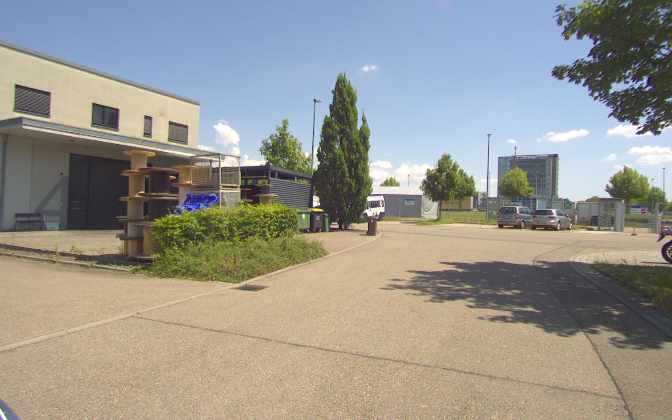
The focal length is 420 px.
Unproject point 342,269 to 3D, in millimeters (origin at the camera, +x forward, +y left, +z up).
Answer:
(10353, -161, -1413)

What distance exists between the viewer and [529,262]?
1172 cm

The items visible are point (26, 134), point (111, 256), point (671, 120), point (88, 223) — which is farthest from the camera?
point (88, 223)

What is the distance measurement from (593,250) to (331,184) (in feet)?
43.7

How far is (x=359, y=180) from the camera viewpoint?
80.1 ft

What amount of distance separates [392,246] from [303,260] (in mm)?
6126

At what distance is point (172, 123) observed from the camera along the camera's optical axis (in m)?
28.9

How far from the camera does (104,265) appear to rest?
34.7 ft

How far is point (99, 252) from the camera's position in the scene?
13404 mm

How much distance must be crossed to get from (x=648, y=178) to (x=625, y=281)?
8132cm

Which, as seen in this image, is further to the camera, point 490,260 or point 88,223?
point 88,223

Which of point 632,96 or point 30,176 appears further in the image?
point 30,176

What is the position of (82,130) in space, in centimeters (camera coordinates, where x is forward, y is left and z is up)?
(2082, 1268, 390)

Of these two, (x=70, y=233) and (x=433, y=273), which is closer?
(x=433, y=273)

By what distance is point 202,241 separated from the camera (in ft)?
32.8

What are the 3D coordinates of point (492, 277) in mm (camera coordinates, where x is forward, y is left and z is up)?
(9132, -3375, -1424)

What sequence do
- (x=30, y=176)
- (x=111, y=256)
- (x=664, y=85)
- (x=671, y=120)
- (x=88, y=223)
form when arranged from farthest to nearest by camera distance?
(x=88, y=223) → (x=30, y=176) → (x=111, y=256) → (x=671, y=120) → (x=664, y=85)

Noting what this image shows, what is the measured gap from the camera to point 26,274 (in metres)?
9.23

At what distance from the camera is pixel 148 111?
1074 inches

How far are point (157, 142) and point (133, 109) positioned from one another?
8.30ft

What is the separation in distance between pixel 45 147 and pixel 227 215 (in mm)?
17463

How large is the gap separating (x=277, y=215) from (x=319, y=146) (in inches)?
531

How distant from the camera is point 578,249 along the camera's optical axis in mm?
15660
